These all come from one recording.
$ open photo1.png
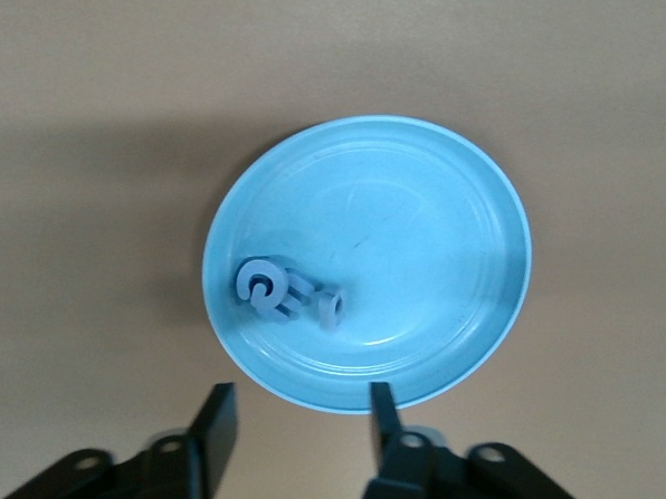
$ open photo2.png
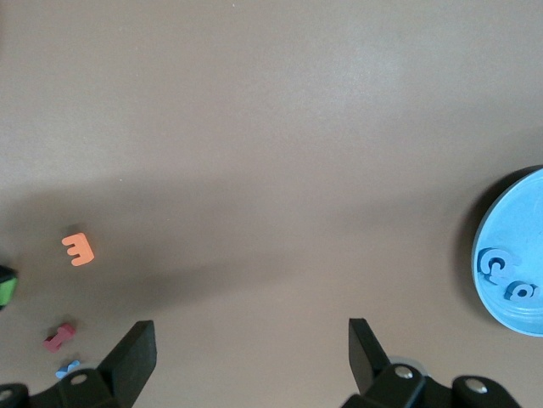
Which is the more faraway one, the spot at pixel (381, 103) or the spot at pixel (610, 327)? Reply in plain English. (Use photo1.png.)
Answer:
Comparing the spot at pixel (381, 103) with the spot at pixel (610, 327), the object at greater depth is the spot at pixel (610, 327).
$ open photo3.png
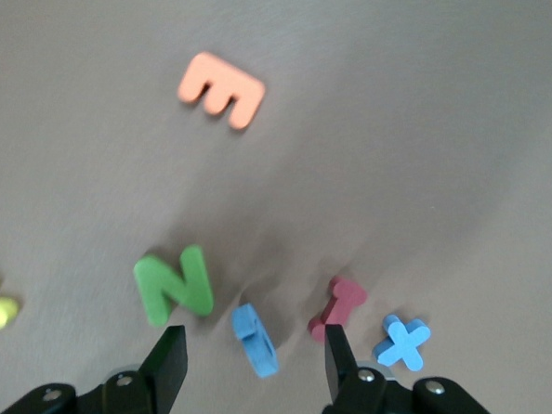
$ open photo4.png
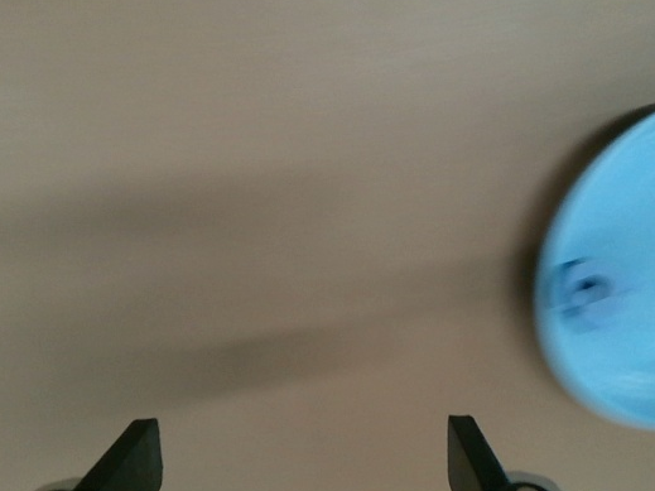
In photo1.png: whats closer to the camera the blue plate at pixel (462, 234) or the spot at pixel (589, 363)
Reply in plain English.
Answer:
Of the two, the blue plate at pixel (462, 234) and the spot at pixel (589, 363), the one nearest the camera is the blue plate at pixel (462, 234).
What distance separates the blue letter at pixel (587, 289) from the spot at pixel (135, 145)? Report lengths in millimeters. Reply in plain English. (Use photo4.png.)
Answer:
distance from the blue letter at pixel (587, 289) to the spot at pixel (135, 145) is roughly 251 millimetres
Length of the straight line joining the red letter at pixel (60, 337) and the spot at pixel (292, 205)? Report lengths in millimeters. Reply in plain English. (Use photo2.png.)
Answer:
The vector from the red letter at pixel (60, 337) to the spot at pixel (292, 205) has a length of 284 millimetres.
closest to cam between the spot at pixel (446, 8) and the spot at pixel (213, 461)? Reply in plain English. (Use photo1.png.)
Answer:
Comparing the spot at pixel (446, 8) with the spot at pixel (213, 461), the nearer to the camera is the spot at pixel (213, 461).
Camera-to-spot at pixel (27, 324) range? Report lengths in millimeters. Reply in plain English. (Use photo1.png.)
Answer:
The distance from the camera to the spot at pixel (27, 324) is 272 millimetres.
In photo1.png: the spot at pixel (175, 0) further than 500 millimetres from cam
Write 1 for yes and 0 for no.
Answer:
0
